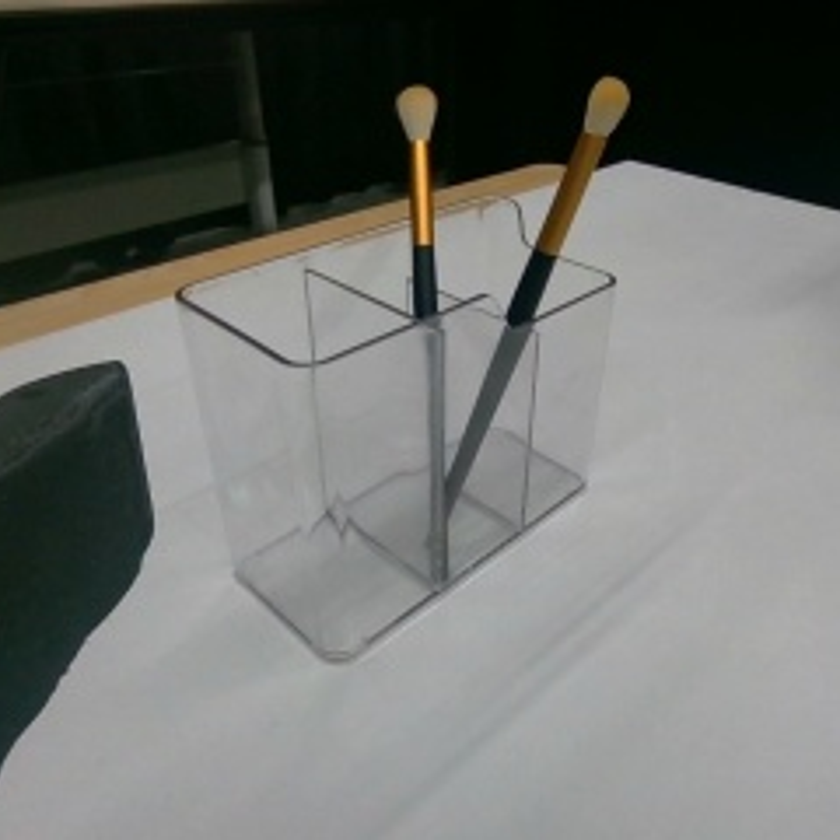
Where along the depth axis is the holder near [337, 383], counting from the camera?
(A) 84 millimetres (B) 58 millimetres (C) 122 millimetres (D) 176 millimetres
D
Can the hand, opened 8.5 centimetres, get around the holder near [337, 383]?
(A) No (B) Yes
A
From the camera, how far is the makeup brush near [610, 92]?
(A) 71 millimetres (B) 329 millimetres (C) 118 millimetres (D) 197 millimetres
D
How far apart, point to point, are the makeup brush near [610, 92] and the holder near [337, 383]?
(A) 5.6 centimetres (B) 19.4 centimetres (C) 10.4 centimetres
C
